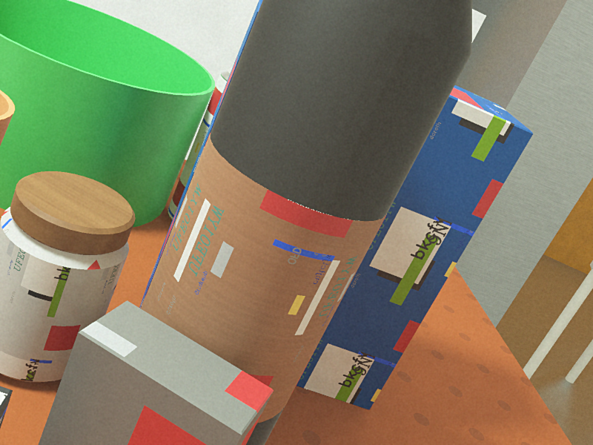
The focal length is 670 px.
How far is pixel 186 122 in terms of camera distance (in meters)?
0.503

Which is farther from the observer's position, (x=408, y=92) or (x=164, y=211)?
(x=164, y=211)

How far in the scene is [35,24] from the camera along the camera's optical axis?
582 millimetres

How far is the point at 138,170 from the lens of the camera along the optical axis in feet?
1.609

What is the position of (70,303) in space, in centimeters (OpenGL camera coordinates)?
(-10.7, -3.8, -31.7)

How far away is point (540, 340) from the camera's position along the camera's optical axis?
2.331 metres

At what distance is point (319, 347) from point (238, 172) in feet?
0.594

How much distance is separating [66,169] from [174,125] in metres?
0.083

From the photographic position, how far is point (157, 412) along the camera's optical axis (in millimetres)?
263

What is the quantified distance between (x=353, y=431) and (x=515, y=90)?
106.1 centimetres

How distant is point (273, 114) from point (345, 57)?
0.117ft

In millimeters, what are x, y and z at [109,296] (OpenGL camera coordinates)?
(-94, -37, -338)

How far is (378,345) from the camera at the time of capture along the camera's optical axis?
0.419m

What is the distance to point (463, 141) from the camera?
1.199 ft

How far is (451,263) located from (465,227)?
2.4 cm

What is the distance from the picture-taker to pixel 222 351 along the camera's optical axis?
294mm

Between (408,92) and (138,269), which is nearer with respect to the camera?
(408,92)

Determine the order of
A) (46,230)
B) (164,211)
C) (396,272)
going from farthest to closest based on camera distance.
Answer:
(164,211) → (396,272) → (46,230)

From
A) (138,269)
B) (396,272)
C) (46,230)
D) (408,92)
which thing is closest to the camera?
(408,92)

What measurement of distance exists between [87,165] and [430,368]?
11.77 inches

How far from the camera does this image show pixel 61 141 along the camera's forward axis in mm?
450

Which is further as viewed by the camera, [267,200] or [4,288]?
[4,288]

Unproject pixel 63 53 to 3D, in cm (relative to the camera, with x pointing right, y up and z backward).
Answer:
(-21.2, 15.3, -60.7)
